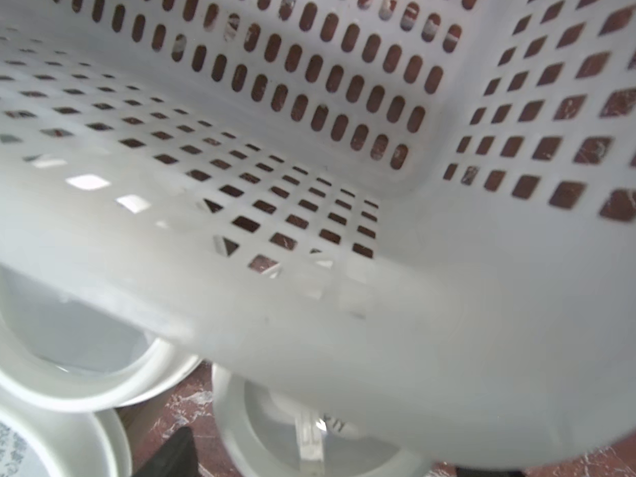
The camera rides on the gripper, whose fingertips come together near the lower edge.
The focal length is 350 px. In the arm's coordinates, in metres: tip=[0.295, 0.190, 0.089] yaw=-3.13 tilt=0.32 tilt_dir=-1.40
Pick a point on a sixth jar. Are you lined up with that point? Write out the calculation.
Sixth jar: pixel (310, 456)
Where the gripper would land: (328, 428)
Gap right in the picture ≈ -0.005 m
Gap up in the picture ≈ -0.007 m
Picture right, in the arm's axes = (cos(yaw), sin(yaw)) = (cos(-3.13), sin(-3.13)) = (-1.000, -0.012)
Picture up, in the arm's axes = (-sin(yaw), cos(yaw)) = (0.012, -1.000)
Move = gap right · picture right + gap up · picture up = -0.005 · (-1.000, -0.012) + (-0.007) · (0.012, -1.000) = (0.005, 0.007) m
Goal = tip + move = (0.295, 0.190) + (0.005, 0.007) = (0.300, 0.197) m
Distance to move = √(0.005² + 0.007²) = 0.009 m
Lined up (within 0.02 m)? 0.009 < 0.02, so yes
